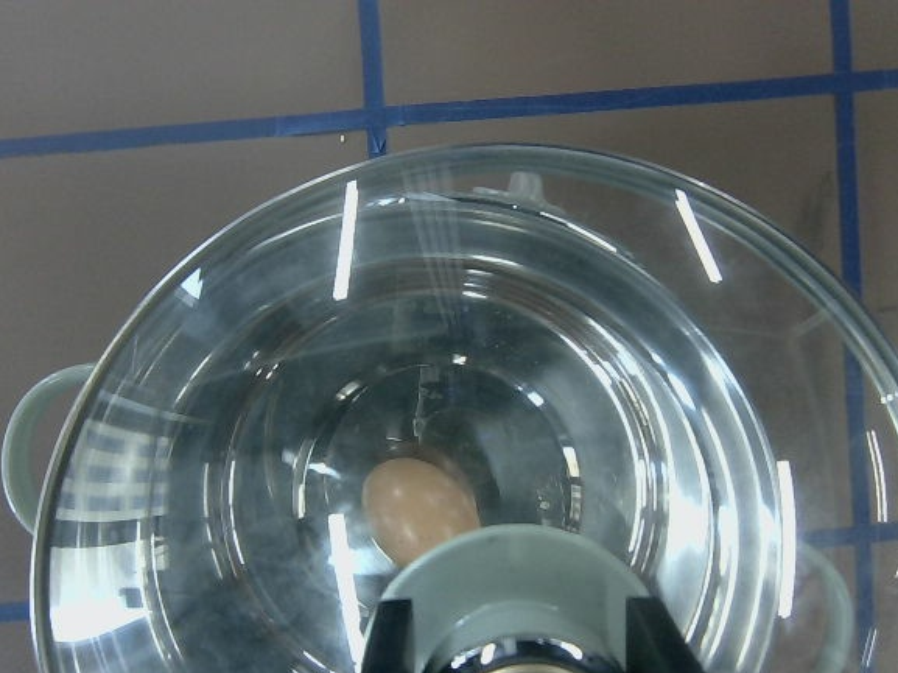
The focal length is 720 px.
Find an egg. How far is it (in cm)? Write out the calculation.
Position in the image: (417, 507)
Edges: (371, 525), (456, 481)
Apparent span = √((456 − 371)² + (525 − 481)²) = 96 px
Real span ≈ 3.9 cm
Depth = focal length × real span / apparent span = 720 × 3.9 / 96 = 29.2 cm
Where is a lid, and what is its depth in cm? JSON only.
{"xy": [396, 299], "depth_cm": 24.9}
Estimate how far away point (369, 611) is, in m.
0.282
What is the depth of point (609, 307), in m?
0.242
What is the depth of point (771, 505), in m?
0.241
